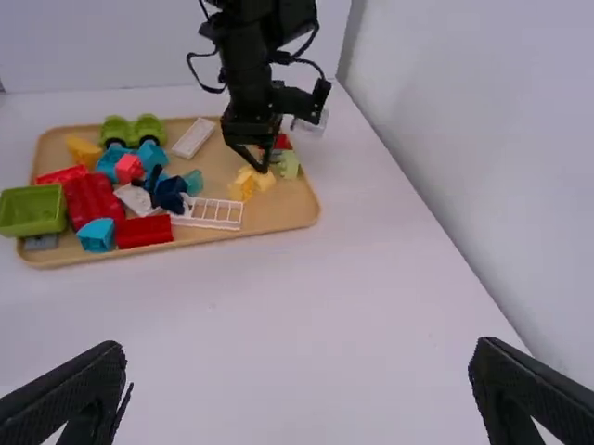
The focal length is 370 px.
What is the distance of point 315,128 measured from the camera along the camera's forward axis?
1.550 feet

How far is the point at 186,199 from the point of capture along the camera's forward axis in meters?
0.482

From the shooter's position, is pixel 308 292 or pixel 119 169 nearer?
pixel 308 292

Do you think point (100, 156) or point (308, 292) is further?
point (100, 156)

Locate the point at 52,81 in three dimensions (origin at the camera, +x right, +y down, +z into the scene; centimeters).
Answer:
(-42.8, -25.4, 62.8)

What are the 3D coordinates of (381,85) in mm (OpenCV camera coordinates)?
(158, -267, 687)

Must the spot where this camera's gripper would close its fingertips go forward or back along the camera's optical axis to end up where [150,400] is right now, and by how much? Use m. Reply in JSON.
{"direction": "forward", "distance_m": 0.249}

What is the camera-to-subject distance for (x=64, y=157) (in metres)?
0.533

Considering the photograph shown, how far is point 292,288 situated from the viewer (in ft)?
1.457

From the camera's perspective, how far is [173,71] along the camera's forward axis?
0.684 metres

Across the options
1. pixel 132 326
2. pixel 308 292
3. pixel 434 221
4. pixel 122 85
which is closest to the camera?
pixel 132 326

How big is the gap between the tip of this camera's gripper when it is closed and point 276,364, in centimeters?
30.8

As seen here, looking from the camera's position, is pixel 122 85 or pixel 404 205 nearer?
pixel 404 205

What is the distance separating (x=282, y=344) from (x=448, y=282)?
241 millimetres

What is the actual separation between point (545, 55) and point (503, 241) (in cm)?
22.3

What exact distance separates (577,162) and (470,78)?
187 millimetres

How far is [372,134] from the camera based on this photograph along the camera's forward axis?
0.683 meters

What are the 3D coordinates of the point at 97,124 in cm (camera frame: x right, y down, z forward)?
(-32.1, -16.4, 57.9)

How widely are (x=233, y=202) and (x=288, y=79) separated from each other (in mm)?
393

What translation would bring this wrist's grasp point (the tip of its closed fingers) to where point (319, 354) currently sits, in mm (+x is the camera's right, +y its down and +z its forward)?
(23, 104, 300)

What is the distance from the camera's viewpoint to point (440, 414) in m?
0.371

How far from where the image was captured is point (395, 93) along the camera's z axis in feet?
2.131

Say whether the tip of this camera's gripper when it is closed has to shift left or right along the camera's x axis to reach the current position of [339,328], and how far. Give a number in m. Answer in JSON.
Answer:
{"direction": "right", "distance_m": 0.046}

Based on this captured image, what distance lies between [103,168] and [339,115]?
16.94 inches

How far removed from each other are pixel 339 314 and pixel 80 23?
23.80 inches

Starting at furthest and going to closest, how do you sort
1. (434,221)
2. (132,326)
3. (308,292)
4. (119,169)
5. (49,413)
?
(434,221), (119,169), (308,292), (132,326), (49,413)

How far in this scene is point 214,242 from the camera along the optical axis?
47.3 cm
